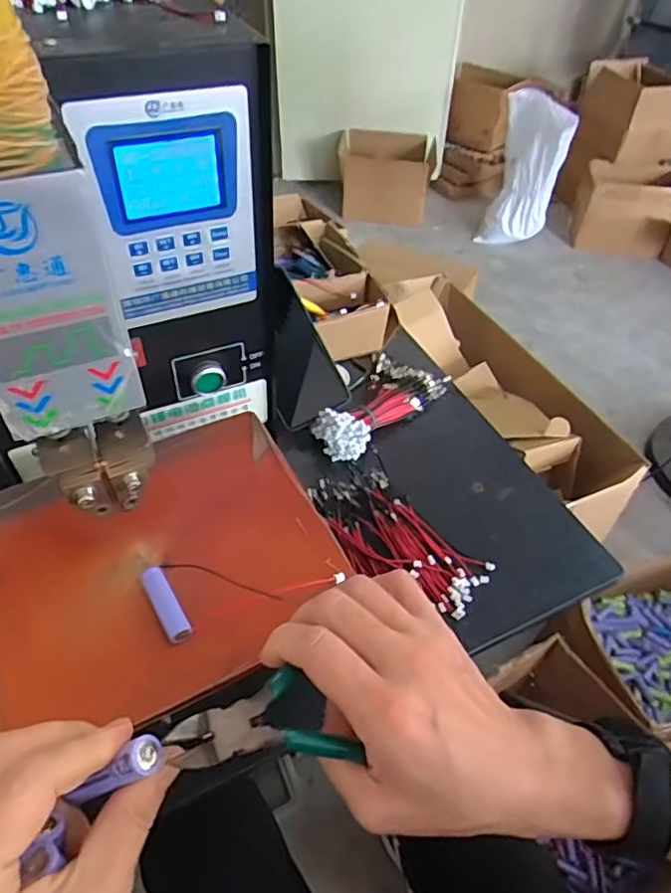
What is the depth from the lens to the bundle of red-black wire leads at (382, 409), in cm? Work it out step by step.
Edges: (330, 461), (434, 374)
Physical size across the line of sight ≈ 14.9 cm
Size in pixels = √((434 - 330)² + (461 - 374)²) = 136 px
Focal length ≈ 580 px
Distance from the camera = focal length × physical size / size in pixels = 580 × 14.9 / 136 = 63.5 cm
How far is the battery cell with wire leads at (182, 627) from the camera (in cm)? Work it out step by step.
Edges: (168, 639), (344, 574)
Physical size across the line of sight ≈ 12.2 cm
Size in pixels = √((344 - 168)² + (639 - 574)²) = 188 px
Distance from the camera = focal length × physical size / size in pixels = 580 × 12.2 / 188 = 37.6 cm
